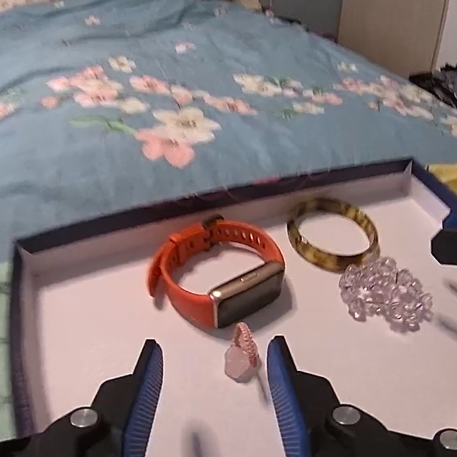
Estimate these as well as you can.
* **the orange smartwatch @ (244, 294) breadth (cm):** 6
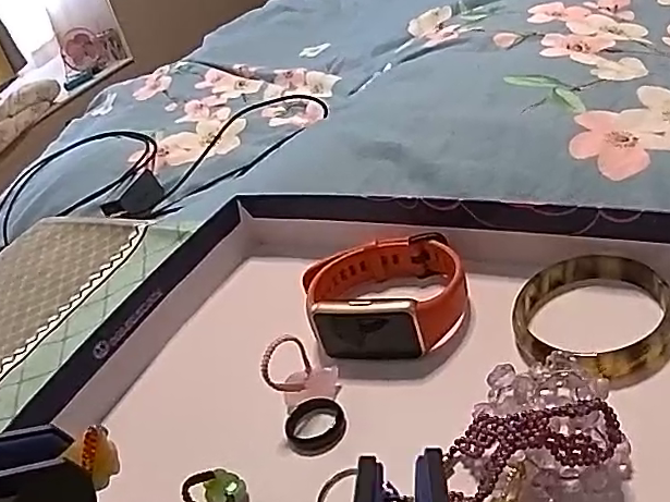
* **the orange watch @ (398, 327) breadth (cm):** 6
